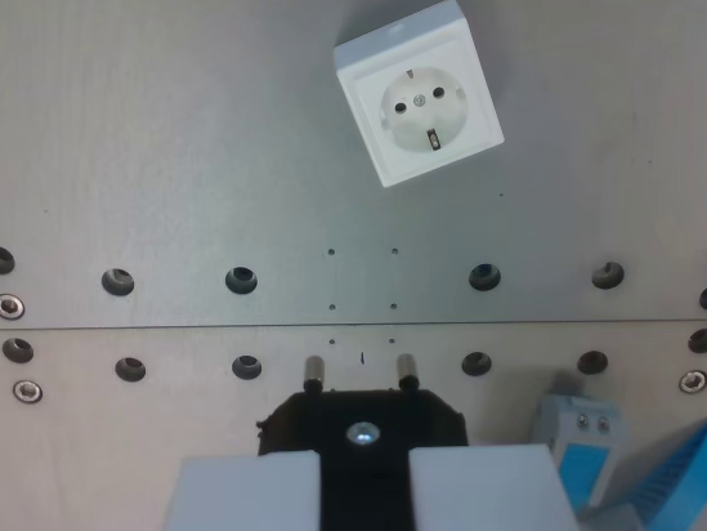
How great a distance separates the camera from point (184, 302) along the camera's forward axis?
1.497 ft

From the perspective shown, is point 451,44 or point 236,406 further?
point 236,406

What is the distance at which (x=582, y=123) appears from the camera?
41.1 cm

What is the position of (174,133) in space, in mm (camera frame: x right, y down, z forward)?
(-94, -69, 408)

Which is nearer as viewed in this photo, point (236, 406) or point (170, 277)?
point (170, 277)

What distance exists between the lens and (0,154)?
413mm

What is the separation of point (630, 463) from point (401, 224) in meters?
0.237

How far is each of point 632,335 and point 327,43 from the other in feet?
0.830

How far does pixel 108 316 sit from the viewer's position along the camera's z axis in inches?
18.13

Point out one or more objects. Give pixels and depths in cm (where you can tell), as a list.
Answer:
- grey metal plate (137, 110): 40.2 cm
- black plug (362, 431)
- white socket (416, 94): 36.7 cm

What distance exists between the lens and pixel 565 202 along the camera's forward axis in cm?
43.2

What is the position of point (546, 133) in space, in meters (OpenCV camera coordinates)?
(0.102, -0.070, 0.413)

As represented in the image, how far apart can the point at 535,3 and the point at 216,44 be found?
158 millimetres

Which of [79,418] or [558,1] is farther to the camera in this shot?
[79,418]

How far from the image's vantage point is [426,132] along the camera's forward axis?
37.4 cm

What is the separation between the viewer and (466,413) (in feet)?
1.643

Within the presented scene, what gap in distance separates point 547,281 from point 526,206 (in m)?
0.051

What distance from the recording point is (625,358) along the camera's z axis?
0.484 meters
